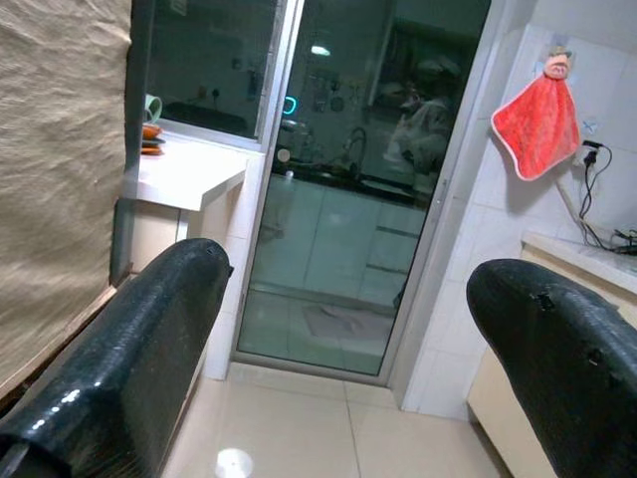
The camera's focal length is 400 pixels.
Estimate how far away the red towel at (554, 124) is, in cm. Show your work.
Real size ≈ 21.5 cm
Endpoints: (521, 93), (577, 147)
Size in pixels = √((577 - 521)² + (147 - 93)²) = 78 px
Depth = focal length × real size / size in pixels = 400 × 21.5 / 78 = 110.3 cm
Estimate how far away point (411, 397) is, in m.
1.369
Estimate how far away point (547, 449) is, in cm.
7.7
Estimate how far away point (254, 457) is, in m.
1.084
